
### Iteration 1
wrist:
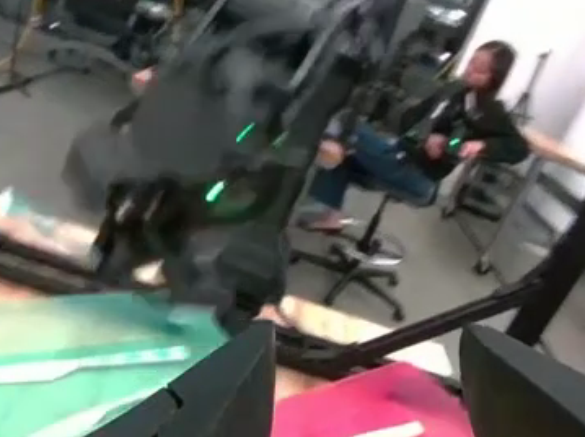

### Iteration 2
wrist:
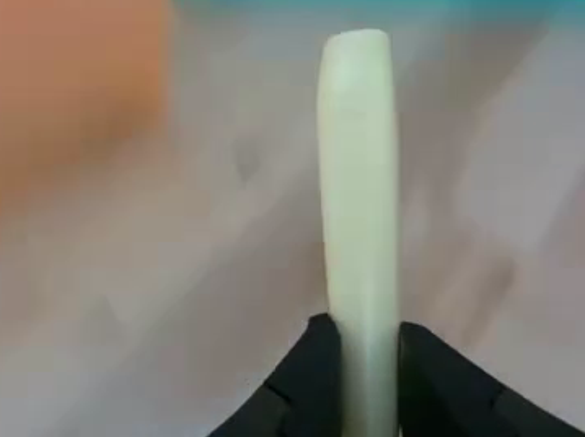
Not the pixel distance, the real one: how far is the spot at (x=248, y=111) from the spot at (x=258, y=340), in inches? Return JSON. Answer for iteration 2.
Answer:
{"answer_in": 3.5}
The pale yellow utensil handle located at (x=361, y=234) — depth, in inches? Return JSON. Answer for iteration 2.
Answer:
{"answer_in": 3.6}

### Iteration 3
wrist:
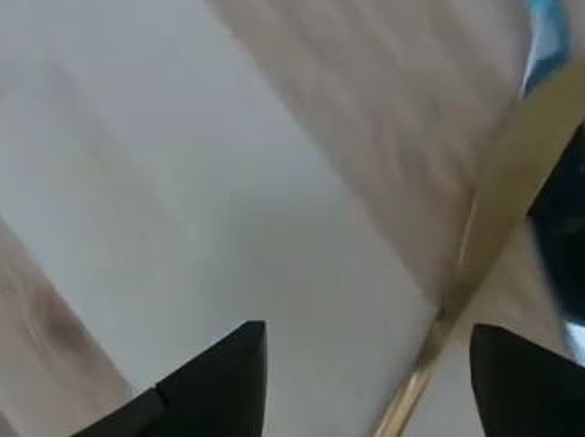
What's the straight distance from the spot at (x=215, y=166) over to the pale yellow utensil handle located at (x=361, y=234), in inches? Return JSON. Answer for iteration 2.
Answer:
{"answer_in": 4.2}
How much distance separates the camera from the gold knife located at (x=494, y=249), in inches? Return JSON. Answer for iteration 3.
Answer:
{"answer_in": 5.1}

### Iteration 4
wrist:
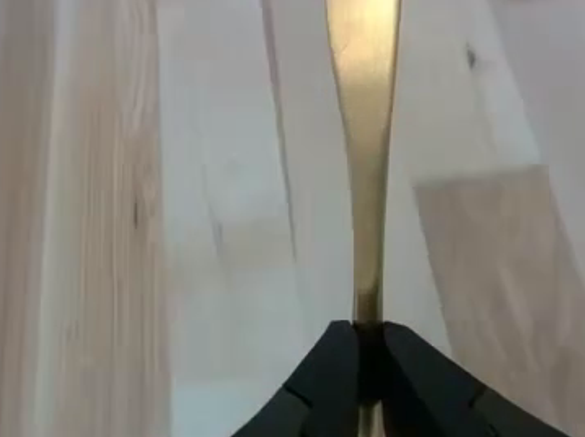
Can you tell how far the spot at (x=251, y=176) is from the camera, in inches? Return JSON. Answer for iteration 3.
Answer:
{"answer_in": 5.6}
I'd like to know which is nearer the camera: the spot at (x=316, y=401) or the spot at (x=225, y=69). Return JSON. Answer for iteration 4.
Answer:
{"answer": "spot at (x=316, y=401)"}
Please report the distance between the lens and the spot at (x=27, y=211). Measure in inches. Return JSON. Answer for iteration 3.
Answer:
{"answer_in": 6.2}
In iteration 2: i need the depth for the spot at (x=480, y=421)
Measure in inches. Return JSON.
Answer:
{"answer_in": 2.5}
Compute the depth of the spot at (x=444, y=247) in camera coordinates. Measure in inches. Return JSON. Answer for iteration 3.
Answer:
{"answer_in": 5.2}
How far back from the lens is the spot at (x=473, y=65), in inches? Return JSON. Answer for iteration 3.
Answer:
{"answer_in": 5.0}
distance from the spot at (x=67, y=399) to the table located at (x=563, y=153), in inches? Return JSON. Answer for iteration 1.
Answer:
{"answer_in": 137.3}
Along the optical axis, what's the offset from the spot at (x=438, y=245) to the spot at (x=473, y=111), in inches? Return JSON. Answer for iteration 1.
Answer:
{"answer_in": -57.9}
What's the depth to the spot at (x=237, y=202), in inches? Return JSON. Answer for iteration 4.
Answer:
{"answer_in": 7.3}
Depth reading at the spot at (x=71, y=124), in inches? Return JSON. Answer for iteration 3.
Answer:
{"answer_in": 5.9}
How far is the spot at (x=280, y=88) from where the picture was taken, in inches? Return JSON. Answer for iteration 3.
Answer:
{"answer_in": 5.4}
